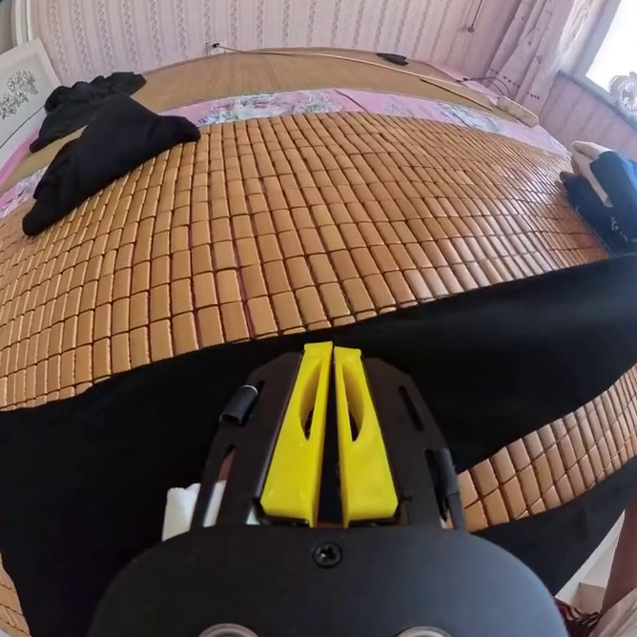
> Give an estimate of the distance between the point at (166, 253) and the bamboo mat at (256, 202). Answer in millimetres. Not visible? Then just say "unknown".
152 mm
